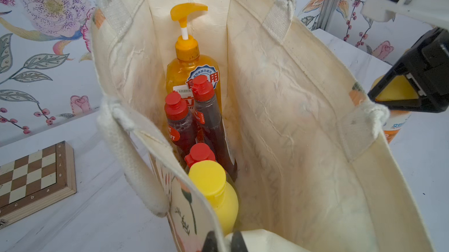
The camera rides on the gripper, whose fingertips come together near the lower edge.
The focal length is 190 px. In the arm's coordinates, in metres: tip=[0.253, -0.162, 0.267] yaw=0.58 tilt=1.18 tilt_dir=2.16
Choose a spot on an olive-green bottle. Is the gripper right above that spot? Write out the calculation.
Olive-green bottle: at (199, 154)
Spot straight below the gripper: (225, 242)
Offset right in the image ≈ -0.028 m
Offset up in the image ≈ 0.090 m
Image right, in the arm's axes = (cos(yaw), sin(yaw)) = (cos(0.58), sin(0.58)) = (0.836, 0.548)
Image up, in the arm's axes = (-sin(yaw), cos(yaw)) = (-0.548, 0.836)
Move = offset right · image right + offset up · image up = -0.028 · (0.836, 0.548) + 0.090 · (-0.548, 0.836) = (-0.073, 0.060) m
New position = tip + move = (0.253, -0.162) + (-0.073, 0.060) = (0.180, -0.102) m
Distance to move = √((-0.073)² + 0.060²) = 0.094 m
Lined up (within 0.02 m)? 0.094 ≥ 0.02, so no
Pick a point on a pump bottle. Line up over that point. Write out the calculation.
Pump bottle: at (188, 64)
Spot straight below the gripper: (225, 242)
Offset right in the image ≈ -0.057 m
Offset up in the image ≈ 0.238 m
Image right, in the arm's axes = (cos(yaw), sin(yaw)) = (cos(0.58), sin(0.58)) = (0.836, 0.548)
Image up, in the arm's axes = (-sin(yaw), cos(yaw)) = (-0.548, 0.836)
Move = offset right · image right + offset up · image up = -0.057 · (0.836, 0.548) + 0.238 · (-0.548, 0.836) = (-0.178, 0.168) m
New position = tip + move = (0.253, -0.162) + (-0.178, 0.168) = (0.075, 0.006) m
Distance to move = √((-0.178)² + 0.168²) = 0.245 m
Lined up already (within 0.02 m)? 0.245 ≥ 0.02, so no
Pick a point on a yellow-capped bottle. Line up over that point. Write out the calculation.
Yellow-capped bottle: at (211, 186)
Spot straight below the gripper: (225, 242)
Offset right in the image ≈ -0.011 m
Offset up in the image ≈ 0.038 m
Image right, in the arm's axes = (cos(yaw), sin(yaw)) = (cos(0.58), sin(0.58)) = (0.836, 0.548)
Image up, in the arm's axes = (-sin(yaw), cos(yaw)) = (-0.548, 0.836)
Move = offset right · image right + offset up · image up = -0.011 · (0.836, 0.548) + 0.038 · (-0.548, 0.836) = (-0.030, 0.026) m
New position = tip + move = (0.253, -0.162) + (-0.030, 0.026) = (0.223, -0.136) m
Distance to move = √((-0.030)² + 0.026²) = 0.040 m
Lined up already (within 0.02 m)? 0.040 ≥ 0.02, so no
